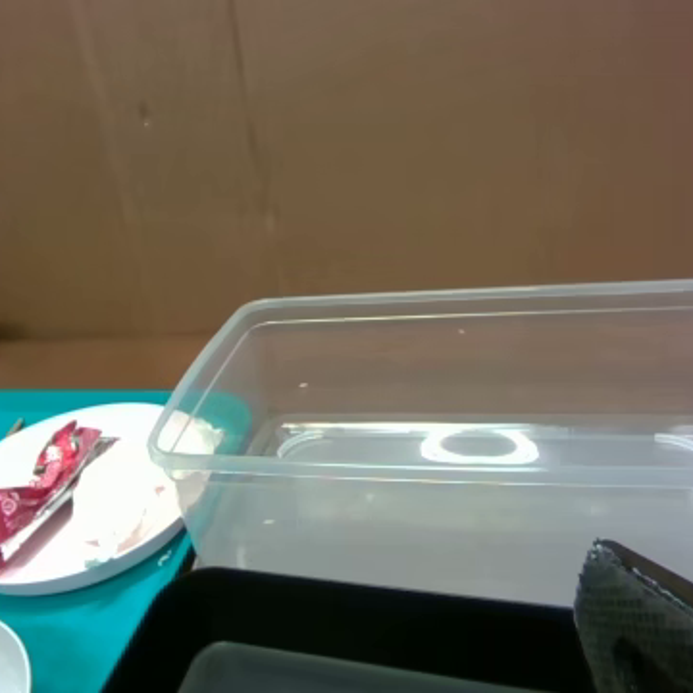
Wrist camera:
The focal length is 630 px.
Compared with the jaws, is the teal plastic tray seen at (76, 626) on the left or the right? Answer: Left
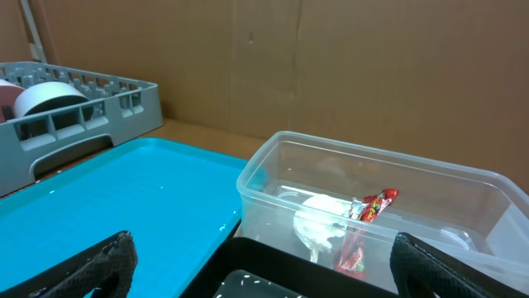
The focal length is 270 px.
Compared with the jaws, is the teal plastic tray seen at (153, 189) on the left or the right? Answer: Left
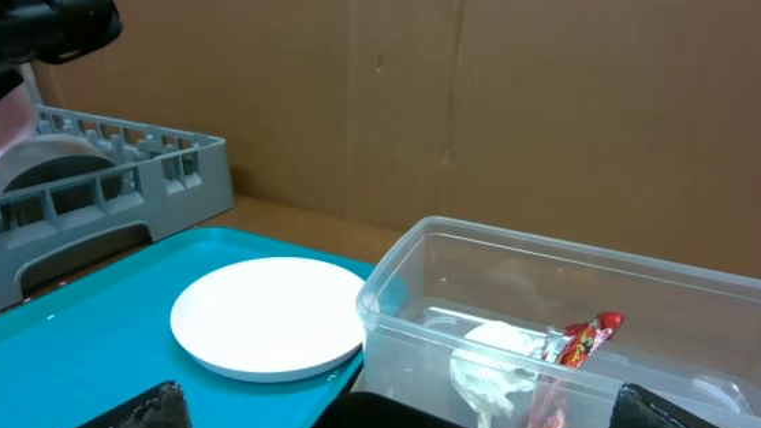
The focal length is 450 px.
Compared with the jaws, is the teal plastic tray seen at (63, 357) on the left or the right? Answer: Left
